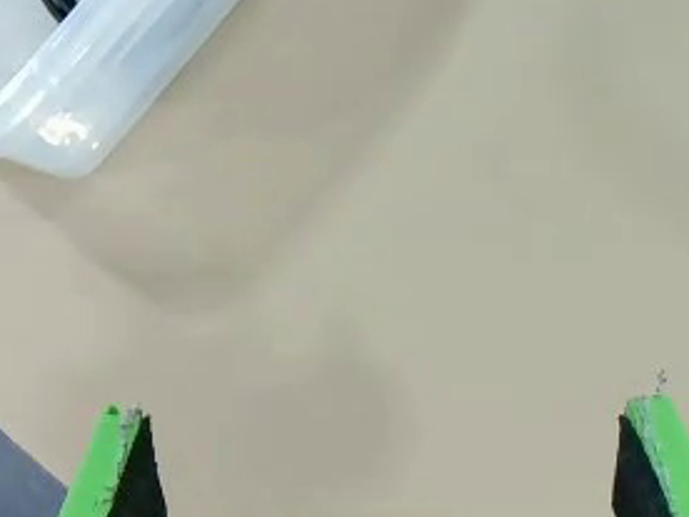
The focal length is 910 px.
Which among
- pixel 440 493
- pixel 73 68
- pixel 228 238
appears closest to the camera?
pixel 73 68

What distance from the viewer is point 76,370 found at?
444 mm

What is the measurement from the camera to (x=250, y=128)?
454mm

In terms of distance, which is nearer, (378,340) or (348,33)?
(378,340)

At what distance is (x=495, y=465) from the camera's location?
15.66 inches

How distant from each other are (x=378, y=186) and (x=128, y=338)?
145mm

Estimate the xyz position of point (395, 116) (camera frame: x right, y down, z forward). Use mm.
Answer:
(25, -70, 442)

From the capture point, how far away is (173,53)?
0.446 metres

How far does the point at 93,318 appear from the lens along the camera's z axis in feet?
1.469

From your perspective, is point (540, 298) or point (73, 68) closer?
point (73, 68)

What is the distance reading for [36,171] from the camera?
0.472 m

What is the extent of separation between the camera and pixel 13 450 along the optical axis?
1.400 meters

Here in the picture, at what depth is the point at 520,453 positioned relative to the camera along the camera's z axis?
397mm

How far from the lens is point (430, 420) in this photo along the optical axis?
0.408 metres

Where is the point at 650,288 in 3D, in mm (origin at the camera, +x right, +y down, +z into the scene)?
(141, 15, 402)

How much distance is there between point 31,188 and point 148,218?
7.4 centimetres

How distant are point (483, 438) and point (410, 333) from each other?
5.9 centimetres

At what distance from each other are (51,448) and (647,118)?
339mm

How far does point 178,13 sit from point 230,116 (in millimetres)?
62

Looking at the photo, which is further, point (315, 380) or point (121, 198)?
point (121, 198)

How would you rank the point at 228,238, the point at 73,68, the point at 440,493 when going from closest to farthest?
1. the point at 73,68
2. the point at 440,493
3. the point at 228,238

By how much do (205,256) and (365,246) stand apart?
8.0 centimetres

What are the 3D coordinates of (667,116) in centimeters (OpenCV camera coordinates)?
(15.7, -6.8, 41.7)
